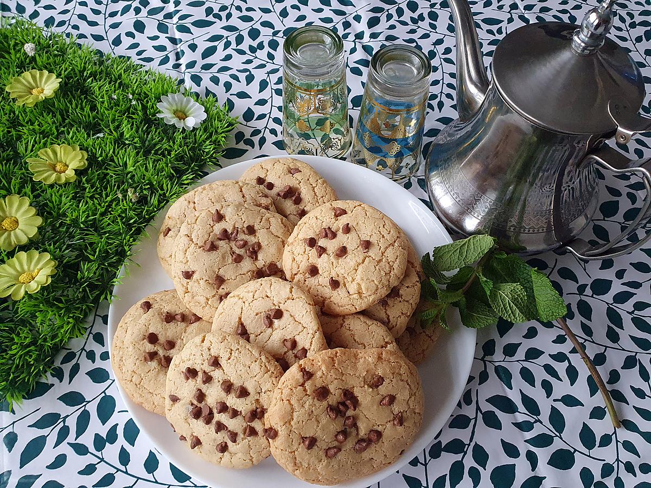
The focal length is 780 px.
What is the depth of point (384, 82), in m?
0.561
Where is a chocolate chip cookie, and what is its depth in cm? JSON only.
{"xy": [222, 399], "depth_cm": 48.8}
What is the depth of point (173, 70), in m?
0.698
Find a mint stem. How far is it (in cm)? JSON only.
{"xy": [592, 372], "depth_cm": 54.9}
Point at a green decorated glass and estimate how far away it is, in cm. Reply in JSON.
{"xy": [315, 93], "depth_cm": 59.4}
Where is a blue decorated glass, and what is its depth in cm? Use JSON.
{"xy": [393, 111], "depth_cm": 58.8}
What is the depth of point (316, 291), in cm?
51.7
